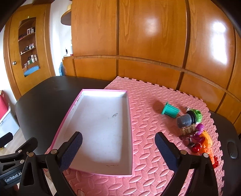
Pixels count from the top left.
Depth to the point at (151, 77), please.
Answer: 48.4 cm
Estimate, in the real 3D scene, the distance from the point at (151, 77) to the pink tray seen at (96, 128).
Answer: 40.8 cm
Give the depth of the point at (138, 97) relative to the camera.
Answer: 38.2 cm
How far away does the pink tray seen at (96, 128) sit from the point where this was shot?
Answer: 25.0 cm
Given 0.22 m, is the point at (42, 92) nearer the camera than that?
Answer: no
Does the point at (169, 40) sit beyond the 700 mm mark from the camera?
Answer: no
